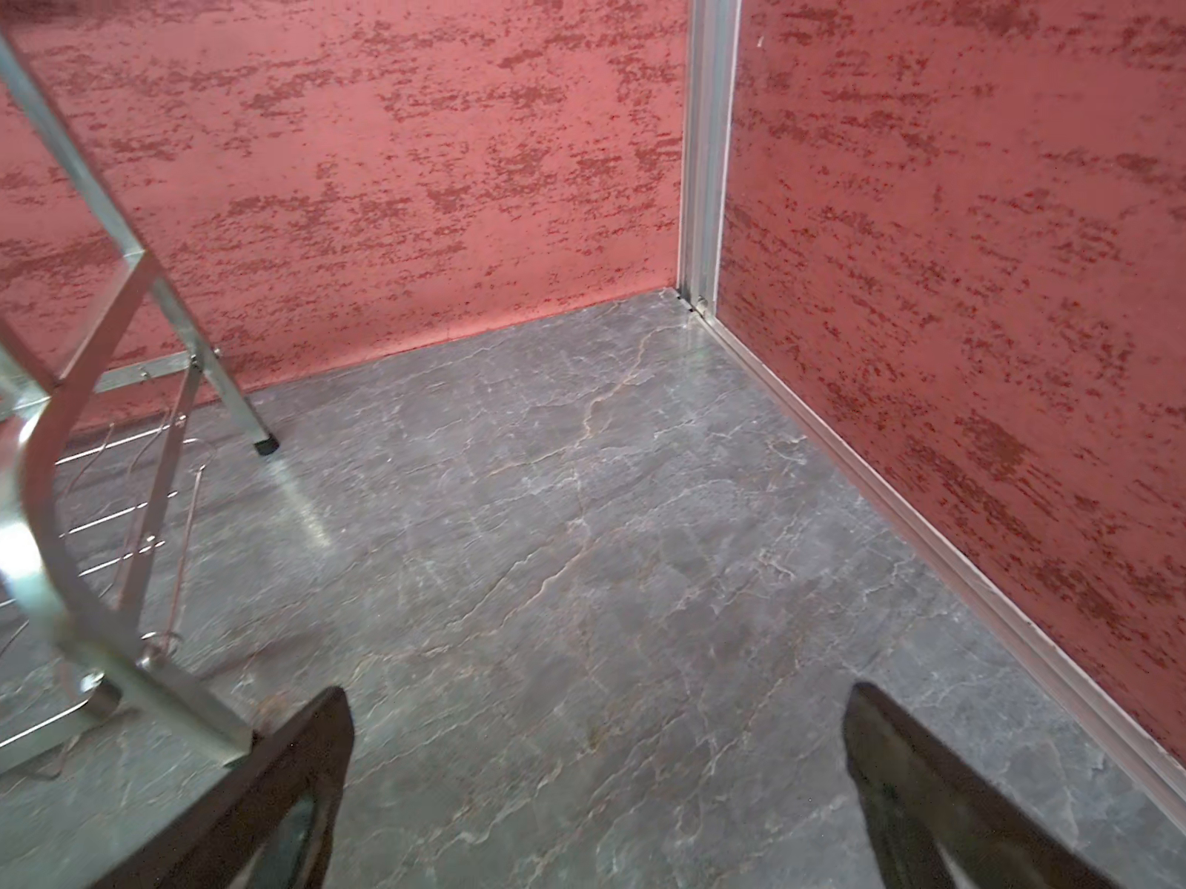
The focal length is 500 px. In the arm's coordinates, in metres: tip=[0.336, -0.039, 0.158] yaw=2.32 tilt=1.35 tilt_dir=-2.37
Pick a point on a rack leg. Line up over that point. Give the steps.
Rack leg: pixel (40, 492)
Going straight down, the gripper lands: below the image
Gap right in the image ≈ -0.179 m
Gap up in the image ≈ 0.076 m
Image right, in the arm's axes = (cos(yaw), sin(yaw)) = (cos(2.32), sin(2.32)) = (-0.681, 0.732)
Image up, in the arm's axes = (-sin(yaw), cos(yaw)) = (-0.732, -0.681)
Move = gap right · image right + gap up · image up = -0.179 · (-0.681, 0.732) + 0.076 · (-0.732, -0.681) = (0.066, -0.183) m
Goal = tip + move = (0.336, -0.039) + (0.066, -0.183) = (0.402, -0.222) m
Distance to move = √(0.066² + (-0.183)²) = 0.195 m
Already lined up (within 0.02 m)? 0.195 ≥ 0.02, so no
